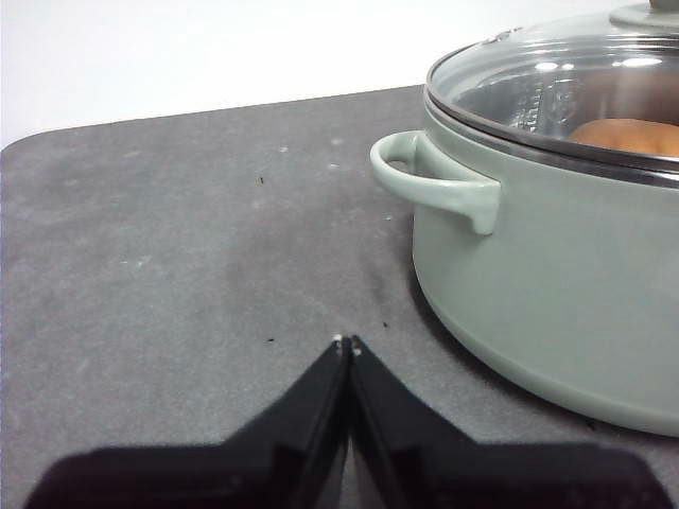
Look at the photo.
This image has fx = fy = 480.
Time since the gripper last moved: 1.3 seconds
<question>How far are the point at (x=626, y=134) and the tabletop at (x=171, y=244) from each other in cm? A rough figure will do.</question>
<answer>Close to 34 centimetres.</answer>
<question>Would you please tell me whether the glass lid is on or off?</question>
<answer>It is on</answer>
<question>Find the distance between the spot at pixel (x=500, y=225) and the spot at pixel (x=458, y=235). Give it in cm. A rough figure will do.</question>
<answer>Looks like 3 centimetres.</answer>
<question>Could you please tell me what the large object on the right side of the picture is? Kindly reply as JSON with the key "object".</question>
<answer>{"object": "pot"}</answer>
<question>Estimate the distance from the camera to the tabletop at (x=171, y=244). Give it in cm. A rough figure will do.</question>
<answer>I'd say 41 centimetres.</answer>
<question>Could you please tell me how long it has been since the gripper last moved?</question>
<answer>1.3 seconds</answer>
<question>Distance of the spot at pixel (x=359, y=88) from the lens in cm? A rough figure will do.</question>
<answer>The camera is 75 centimetres from the spot at pixel (x=359, y=88).</answer>
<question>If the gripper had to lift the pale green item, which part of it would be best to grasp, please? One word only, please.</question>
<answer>Handle</answer>
